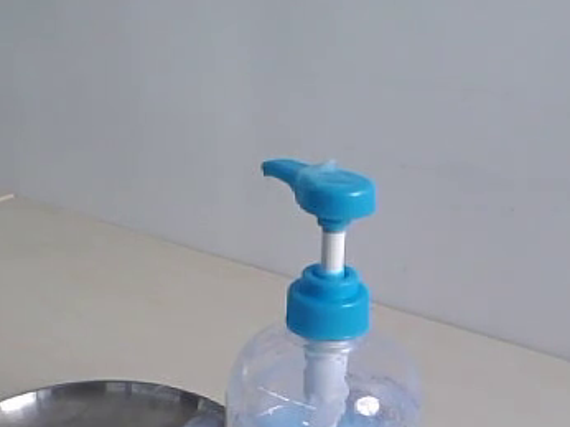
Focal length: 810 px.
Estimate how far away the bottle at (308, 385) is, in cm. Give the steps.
Physical size ≈ 8.5 cm
Opposite edges: (230, 382), (418, 391)
Size in pixels = sqrt((418 - 230)^2 + (391 - 382)^2) = 188 px
Depth = focal length * physical size / size in pixels = 810 * 8.5 / 188 = 36.6 cm
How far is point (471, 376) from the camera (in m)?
0.69
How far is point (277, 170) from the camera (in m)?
0.36
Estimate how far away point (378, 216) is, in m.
0.78
